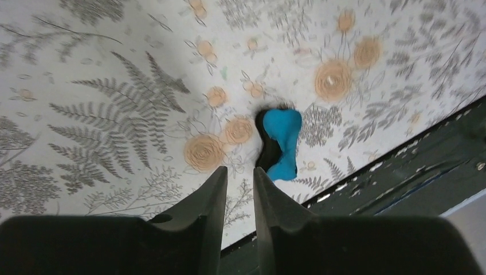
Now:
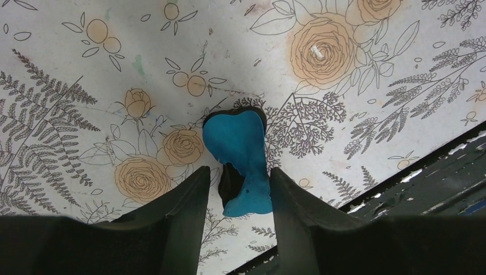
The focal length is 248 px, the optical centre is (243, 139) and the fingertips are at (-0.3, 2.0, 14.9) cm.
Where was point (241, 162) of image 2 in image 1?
[282, 142]
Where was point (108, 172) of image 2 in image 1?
[181, 143]
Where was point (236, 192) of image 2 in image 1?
[274, 162]
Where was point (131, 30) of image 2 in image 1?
[225, 51]
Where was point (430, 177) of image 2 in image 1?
[386, 168]
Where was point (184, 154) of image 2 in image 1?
[238, 136]
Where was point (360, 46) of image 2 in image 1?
[353, 81]
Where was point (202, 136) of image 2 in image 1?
[254, 124]
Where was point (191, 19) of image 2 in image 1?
[263, 51]
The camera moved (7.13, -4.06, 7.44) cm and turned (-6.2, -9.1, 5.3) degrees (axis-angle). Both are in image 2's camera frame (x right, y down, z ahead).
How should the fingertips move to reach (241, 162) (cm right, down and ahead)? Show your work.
Match in image 1: (282, 142)
Lens distortion: small
Without the rotation = (282, 142) rotated by (6.2, 9.1, -5.3) degrees = (323, 109)
Parallax in x = 323 - 241 = 82 px
Pixels from centre = 323 - 243 = 80 px
Depth = (focal length × move right - pixels from centre × move ahead) / parallax = (248 × 7.13 - 80 × 7.44) / 82 = (1768.24 - 595.2) / 82 = 1173.04 / 82 = 14.3 cm
Right of the camera = (x - centre x) × depth / focal length = (241 - 243) × 14.3 / 248 = -0.1 cm
Down from the camera = (y - centre y) × depth / focal length = (162 - 139) × 14.3 / 248 = 1.3 cm
From the fingertips = (right, down, depth) - fingertips = (-0.1, 1.3, 14.3) - (-0.3, 2.0, 14.9) = (0.2, -0.7, -0.6) cm
Between the fingers? yes
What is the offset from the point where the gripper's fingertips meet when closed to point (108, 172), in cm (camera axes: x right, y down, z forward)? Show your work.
Match in image 1: (181, 143)
Lens distortion: small
Without the rotation = (181, 143) rotated by (6.2, 9.1, -5.3) degrees = (221, 120)
Parallax in x = 221 - 108 = 113 px
Pixels from centre = 221 - 243 = -22 px
Depth = (focal length × move right - pixels from centre × move ahead) / parallax = (248 × 7.13 - (-22) × 7.44) / 113 = (1768.24 - (-163.68)) / 113 = 1931.92 / 113 = 17.1 cm
Right of the camera = (x - centre x) × depth / focal length = (108 - 243) × 17.1 / 248 = -9.3 cm
Down from the camera = (y - centre y) × depth / focal length = (172 - 139) × 17.1 / 248 = 2.3 cm
From the fingertips = (right, down, depth) - fingertips = (-9.3, 2.3, 17.1) - (-0.3, 2.0, 14.9) = (-9.0, 0.3, 2.2) cm
Between the fingers? no
